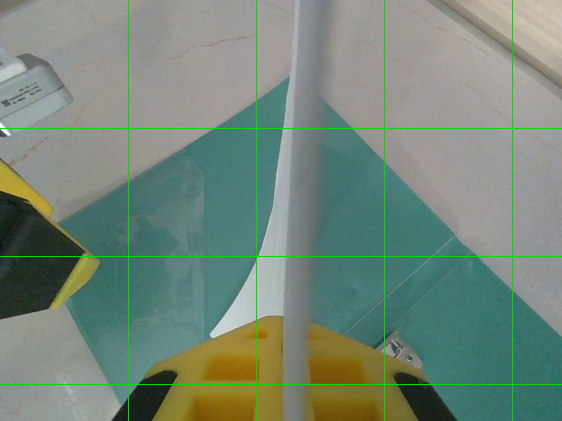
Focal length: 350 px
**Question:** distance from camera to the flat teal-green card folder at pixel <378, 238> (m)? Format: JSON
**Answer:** {"value_m": 0.316}

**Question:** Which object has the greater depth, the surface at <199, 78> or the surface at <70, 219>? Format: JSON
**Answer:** {"value": "surface at <199, 78>"}

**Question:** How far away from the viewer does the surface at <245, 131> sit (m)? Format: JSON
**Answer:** {"value_m": 0.358}

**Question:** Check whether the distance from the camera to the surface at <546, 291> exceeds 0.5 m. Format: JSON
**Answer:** {"value": false}

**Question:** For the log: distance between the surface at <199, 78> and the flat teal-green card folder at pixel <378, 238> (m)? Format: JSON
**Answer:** {"value_m": 0.258}

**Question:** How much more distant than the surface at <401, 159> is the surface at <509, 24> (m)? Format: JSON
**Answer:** {"value_m": 0.065}

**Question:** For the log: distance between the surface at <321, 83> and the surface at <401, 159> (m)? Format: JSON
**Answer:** {"value_m": 0.123}

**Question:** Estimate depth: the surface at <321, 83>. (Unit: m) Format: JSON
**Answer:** {"value_m": 0.384}

